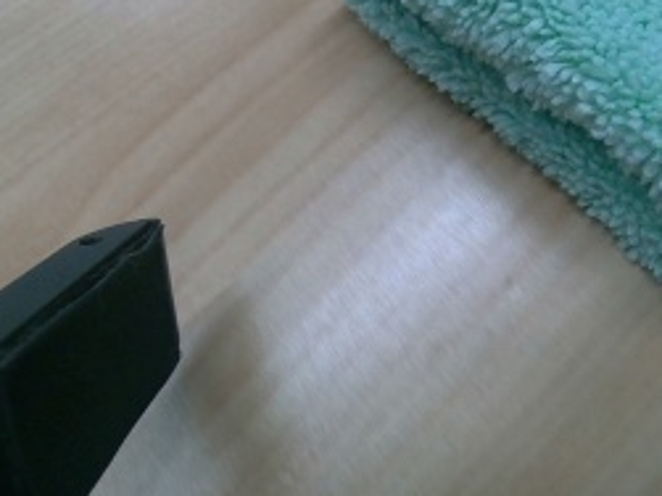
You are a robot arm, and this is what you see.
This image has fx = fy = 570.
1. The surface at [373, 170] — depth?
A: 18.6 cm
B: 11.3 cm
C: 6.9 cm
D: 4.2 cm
B
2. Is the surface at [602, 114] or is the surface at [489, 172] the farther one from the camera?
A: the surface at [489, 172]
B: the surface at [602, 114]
A
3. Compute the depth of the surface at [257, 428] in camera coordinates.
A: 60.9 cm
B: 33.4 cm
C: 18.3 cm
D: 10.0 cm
D
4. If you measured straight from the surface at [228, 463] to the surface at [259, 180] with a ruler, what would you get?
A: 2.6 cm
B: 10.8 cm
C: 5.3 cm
C
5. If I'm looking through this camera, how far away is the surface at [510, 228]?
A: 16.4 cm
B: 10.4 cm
B
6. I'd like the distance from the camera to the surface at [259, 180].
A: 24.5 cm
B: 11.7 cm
B
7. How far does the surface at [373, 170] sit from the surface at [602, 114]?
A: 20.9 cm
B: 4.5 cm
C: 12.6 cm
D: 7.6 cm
B
